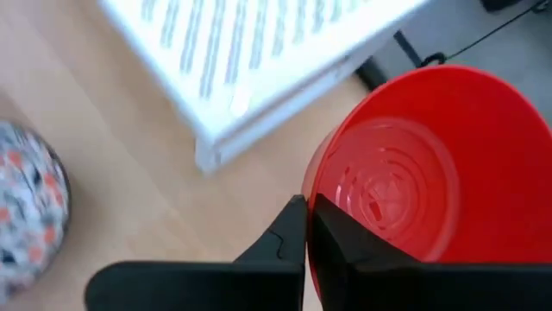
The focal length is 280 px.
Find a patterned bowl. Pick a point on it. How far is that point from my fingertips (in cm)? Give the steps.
Where the fingertips would meet: at (305, 205), depth ~ 10.9 cm
Patterned bowl: at (35, 193), depth ~ 18.2 cm
Forward = object depth - fingertip depth = 18.2 - 10.9 = 7.3 cm
Right of the fingertips ~ -17.0 cm
Down from the fingertips ~ 0.5 cm
Total distance = sqrt(forward**2 + right**2 + down**2) = sqrt(7.3**2 + (-17.0)**2 + 0.5**2) = 18.5 cm
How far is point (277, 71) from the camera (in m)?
0.155
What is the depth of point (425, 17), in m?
1.615
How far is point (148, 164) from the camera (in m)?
0.252
